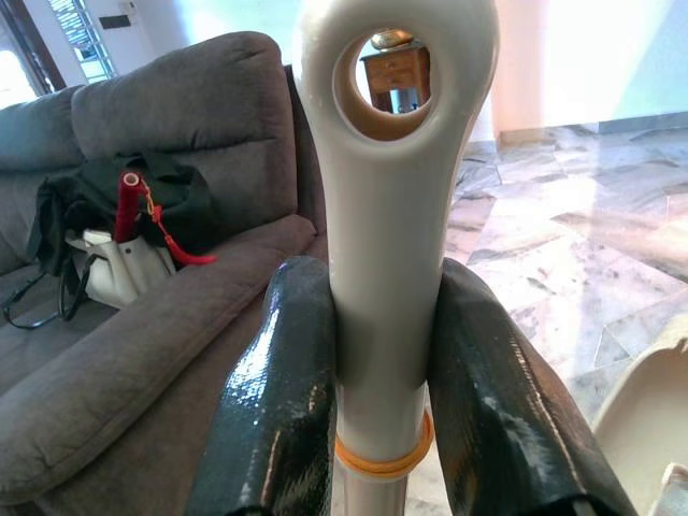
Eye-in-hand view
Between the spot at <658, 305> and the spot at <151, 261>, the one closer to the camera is the spot at <151, 261>.
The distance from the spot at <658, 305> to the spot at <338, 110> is 1416 mm.
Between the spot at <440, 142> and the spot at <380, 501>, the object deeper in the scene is the spot at <380, 501>.
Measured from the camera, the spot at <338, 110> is 64 mm away.
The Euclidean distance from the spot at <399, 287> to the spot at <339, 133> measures 27 mm.
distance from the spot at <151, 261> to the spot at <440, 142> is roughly 950 mm
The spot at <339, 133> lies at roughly 64 mm from the camera.
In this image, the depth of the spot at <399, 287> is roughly 73 mm.
